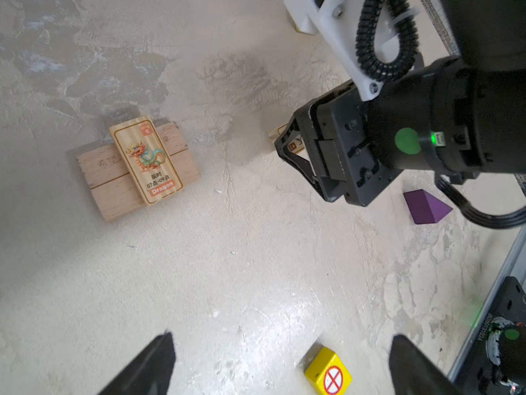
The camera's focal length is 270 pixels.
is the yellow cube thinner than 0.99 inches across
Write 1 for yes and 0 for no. 0
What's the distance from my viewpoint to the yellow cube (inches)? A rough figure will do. 9 inches
